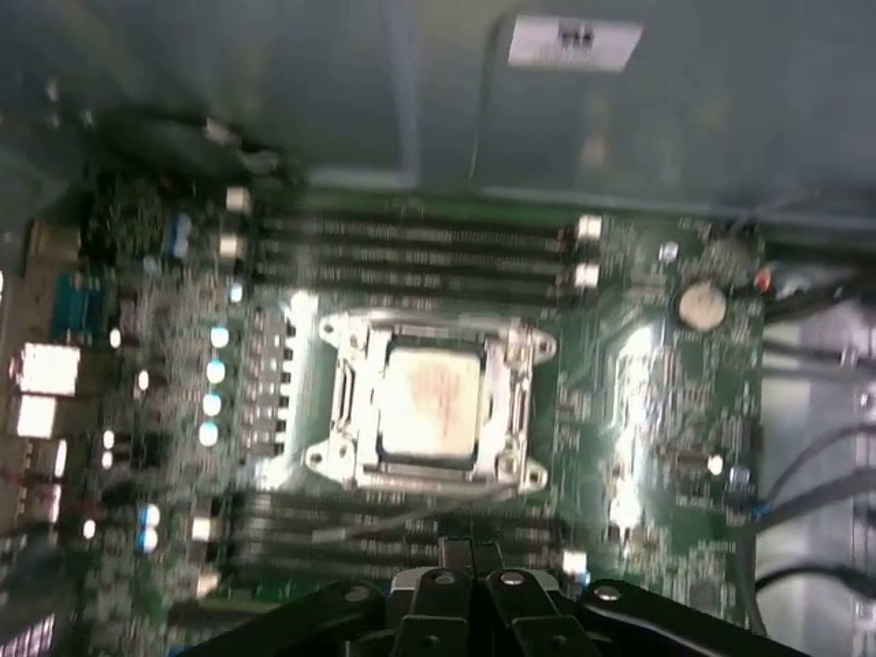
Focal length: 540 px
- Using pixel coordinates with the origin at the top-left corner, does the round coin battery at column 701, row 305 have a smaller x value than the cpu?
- No.
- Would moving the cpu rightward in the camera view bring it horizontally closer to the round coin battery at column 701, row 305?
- Yes.
